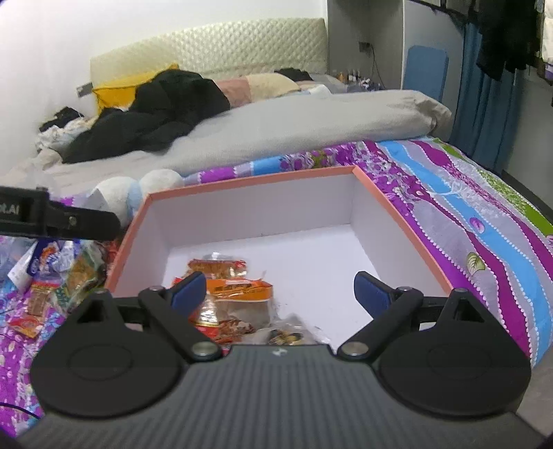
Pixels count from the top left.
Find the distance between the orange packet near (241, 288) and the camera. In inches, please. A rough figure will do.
11 inches.
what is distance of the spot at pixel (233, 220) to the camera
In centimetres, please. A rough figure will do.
41 centimetres.
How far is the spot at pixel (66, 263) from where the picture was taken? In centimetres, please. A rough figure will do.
36 centimetres.
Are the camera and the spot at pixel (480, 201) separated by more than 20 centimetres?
Yes.
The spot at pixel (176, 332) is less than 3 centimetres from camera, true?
No.
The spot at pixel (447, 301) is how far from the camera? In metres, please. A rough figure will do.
0.07 metres.
